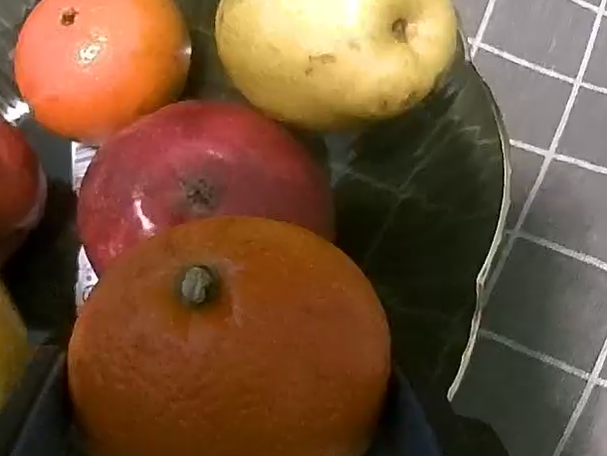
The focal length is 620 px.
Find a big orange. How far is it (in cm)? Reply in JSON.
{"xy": [230, 346], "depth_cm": 9.3}
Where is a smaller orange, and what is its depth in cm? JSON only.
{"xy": [102, 50], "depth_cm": 19.5}
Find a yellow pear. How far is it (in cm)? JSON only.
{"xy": [335, 19], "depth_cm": 13.5}
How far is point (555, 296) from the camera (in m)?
0.159
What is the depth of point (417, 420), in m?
0.090
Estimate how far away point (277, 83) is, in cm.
15.0
